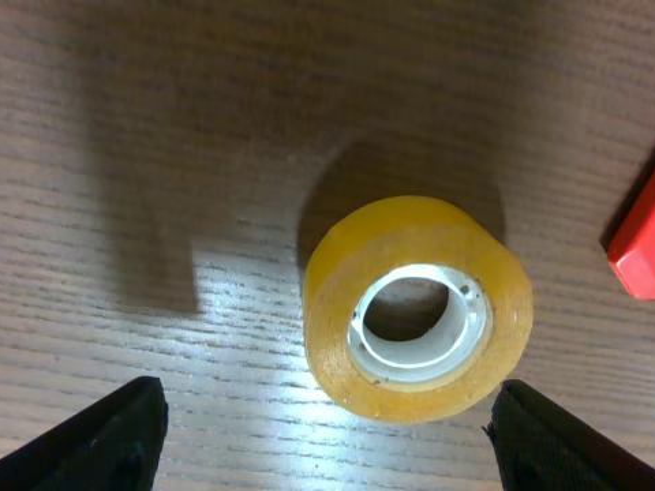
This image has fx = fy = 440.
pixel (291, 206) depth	11 cm
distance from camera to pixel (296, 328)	12 cm
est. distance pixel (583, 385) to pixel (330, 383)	9 cm
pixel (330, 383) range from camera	11 cm
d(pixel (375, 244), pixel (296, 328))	4 cm
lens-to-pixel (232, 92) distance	10 cm
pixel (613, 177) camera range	12 cm
